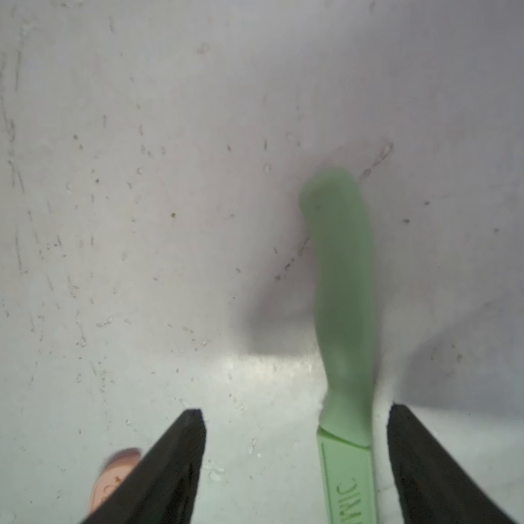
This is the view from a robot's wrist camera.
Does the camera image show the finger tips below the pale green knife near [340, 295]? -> Yes.
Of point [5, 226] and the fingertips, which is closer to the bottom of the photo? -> The fingertips are closer to the bottom edge than point [5, 226].
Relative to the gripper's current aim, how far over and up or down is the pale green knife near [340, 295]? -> The offset is 1.6 cm to the right and 3.3 cm up.
